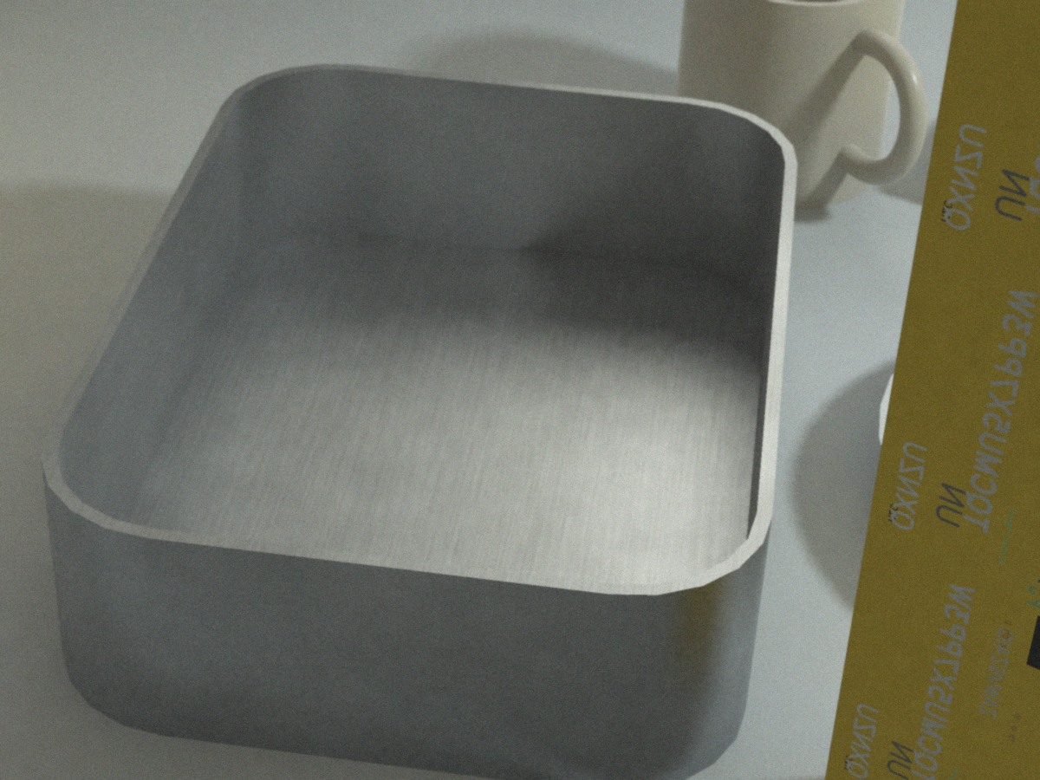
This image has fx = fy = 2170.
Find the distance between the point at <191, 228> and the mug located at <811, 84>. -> roughly 244 millimeters
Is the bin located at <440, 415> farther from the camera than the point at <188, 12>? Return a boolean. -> false
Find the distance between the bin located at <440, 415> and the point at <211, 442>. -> roughly 75 millimeters
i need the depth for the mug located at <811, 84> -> roughly 804 millimeters
